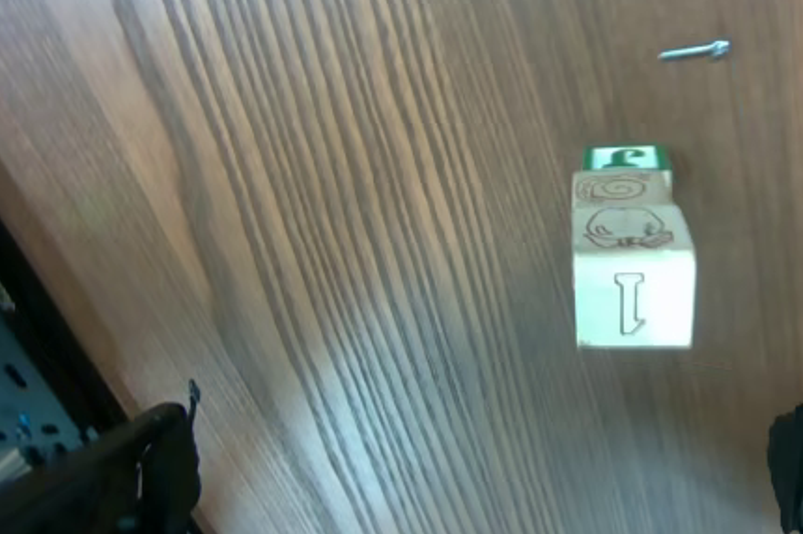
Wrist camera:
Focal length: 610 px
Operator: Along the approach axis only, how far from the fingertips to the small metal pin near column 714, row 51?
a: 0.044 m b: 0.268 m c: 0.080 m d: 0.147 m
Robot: d: 0.147 m
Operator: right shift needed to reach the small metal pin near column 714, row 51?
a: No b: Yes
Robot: b: Yes
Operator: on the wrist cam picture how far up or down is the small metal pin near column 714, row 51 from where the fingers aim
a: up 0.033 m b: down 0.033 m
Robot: a: up 0.033 m
